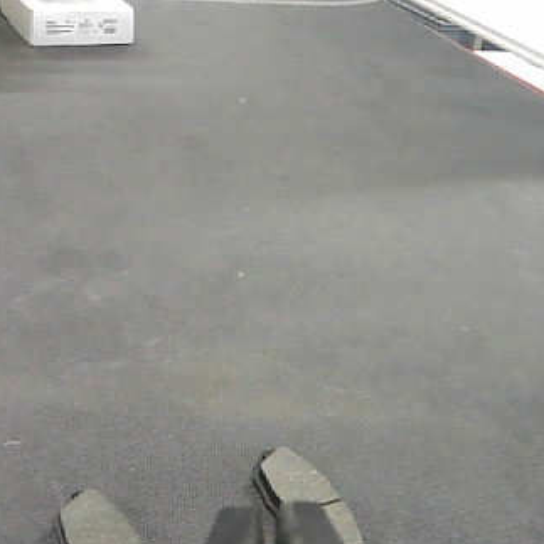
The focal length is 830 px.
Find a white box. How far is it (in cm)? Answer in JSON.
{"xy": [48, 14], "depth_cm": 105.0}
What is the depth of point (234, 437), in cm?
50.5
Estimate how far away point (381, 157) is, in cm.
91.2
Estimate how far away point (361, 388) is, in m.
0.561
